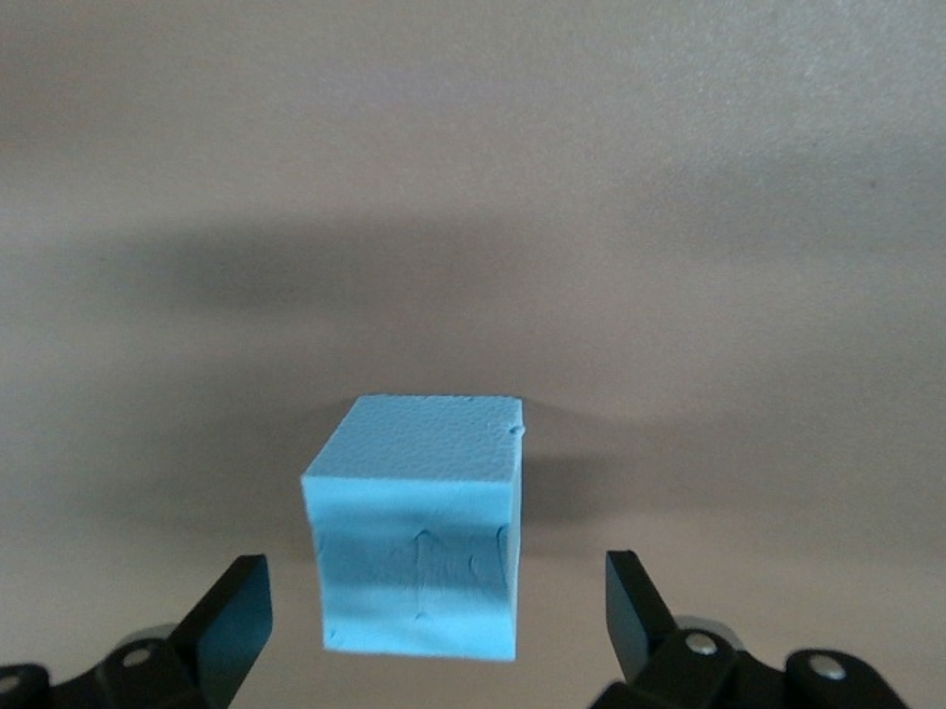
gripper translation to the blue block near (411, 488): Left: 0.6 cm, up: 2.9 cm, back: 1.8 cm.
